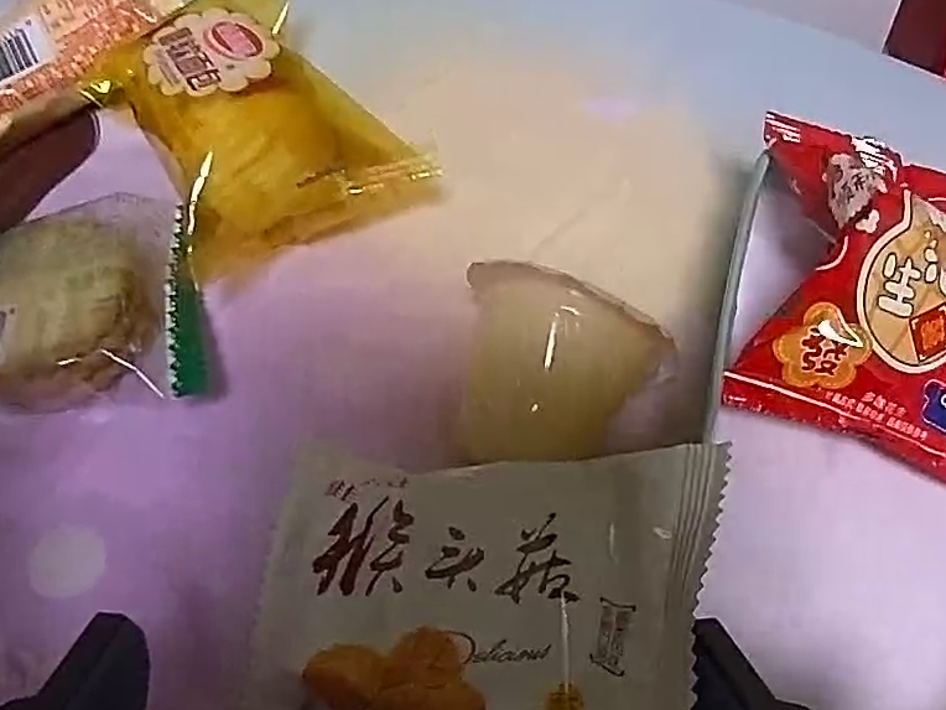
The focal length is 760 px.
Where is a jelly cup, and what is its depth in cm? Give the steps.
Location: (554, 352)
Opposite edges: (469, 361), (654, 370)
Span in the image = sqrt((654 - 469)^2 + (370 - 361)^2) = 185 px
Physical span ≈ 3.9 cm
Depth = focal length * physical span / span in the image = 760 * 3.9 / 185 = 16.0 cm
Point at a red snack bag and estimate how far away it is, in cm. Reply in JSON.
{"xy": [869, 352], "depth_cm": 14.2}
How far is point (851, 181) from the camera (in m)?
0.14
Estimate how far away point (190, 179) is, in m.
0.17
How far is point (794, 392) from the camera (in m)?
0.15
